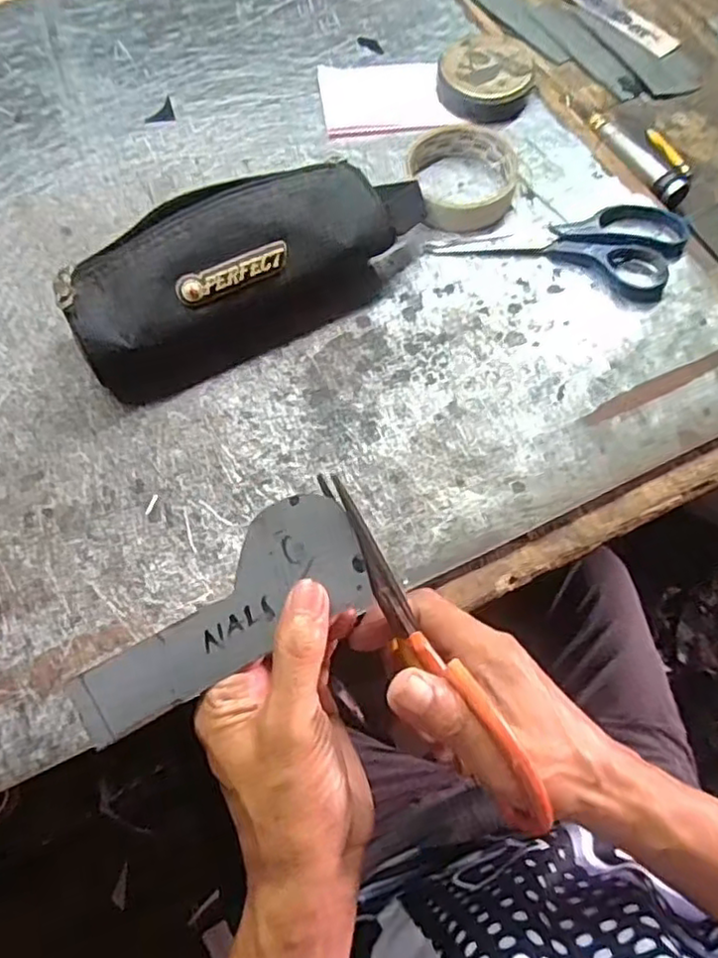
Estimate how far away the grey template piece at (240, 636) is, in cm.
28.8
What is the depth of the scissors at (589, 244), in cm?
47.1
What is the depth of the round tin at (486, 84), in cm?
54.1
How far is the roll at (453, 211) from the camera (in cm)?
49.8
